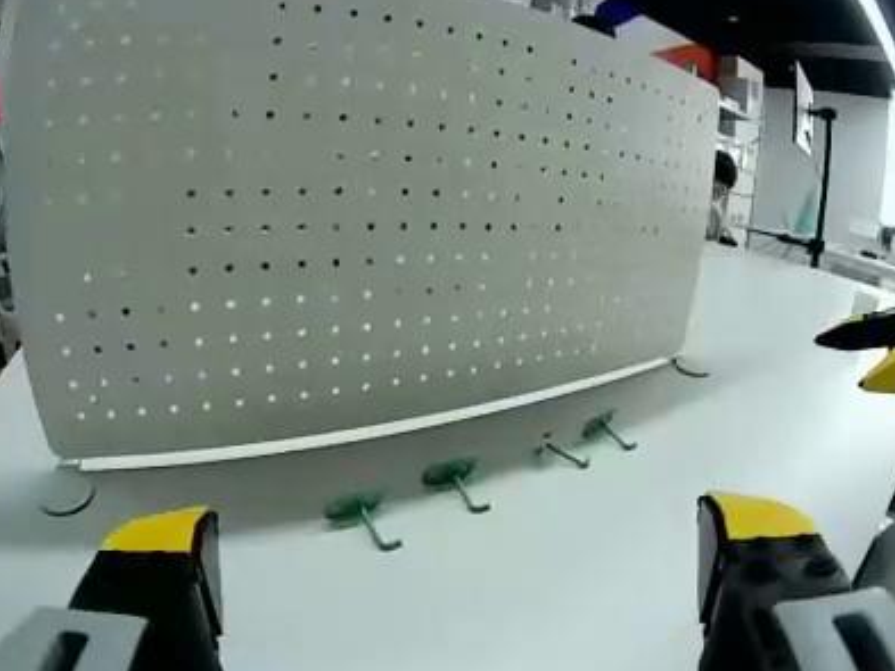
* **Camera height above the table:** 23.6 centimetres
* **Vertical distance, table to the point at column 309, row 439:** 0.0 centimetres
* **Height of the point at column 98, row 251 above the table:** 17.1 centimetres
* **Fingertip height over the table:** 15.4 centimetres
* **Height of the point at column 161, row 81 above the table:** 28.0 centimetres
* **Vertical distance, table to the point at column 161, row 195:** 20.6 centimetres
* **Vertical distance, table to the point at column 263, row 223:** 18.3 centimetres
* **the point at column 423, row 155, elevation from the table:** 23.3 centimetres
